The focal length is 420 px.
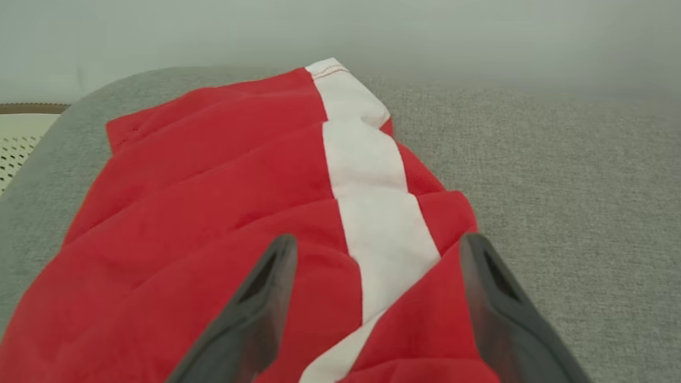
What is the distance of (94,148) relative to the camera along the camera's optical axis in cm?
23.4

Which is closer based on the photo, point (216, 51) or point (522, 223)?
point (522, 223)

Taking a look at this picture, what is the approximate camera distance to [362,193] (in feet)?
0.57

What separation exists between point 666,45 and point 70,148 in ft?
1.47

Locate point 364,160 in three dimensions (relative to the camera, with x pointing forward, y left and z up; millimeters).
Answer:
(184, -11, 14)

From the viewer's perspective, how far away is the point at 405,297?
0.460 ft

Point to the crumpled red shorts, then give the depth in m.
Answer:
[170, 234], 0.159 m

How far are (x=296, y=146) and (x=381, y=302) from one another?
0.277ft

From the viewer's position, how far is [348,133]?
0.19 metres

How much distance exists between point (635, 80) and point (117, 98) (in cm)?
42.2

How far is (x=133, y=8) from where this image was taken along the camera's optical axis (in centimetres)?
38.2

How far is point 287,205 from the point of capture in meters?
0.17

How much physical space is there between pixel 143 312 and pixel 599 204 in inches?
7.80

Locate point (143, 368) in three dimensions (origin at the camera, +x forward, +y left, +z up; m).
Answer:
(0.130, 0.062, -0.055)

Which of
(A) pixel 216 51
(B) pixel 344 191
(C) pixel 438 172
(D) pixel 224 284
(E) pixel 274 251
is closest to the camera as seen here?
(E) pixel 274 251

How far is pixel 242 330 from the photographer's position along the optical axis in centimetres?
7.8

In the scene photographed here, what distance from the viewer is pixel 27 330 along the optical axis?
14.1 cm

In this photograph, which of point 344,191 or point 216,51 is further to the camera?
point 216,51
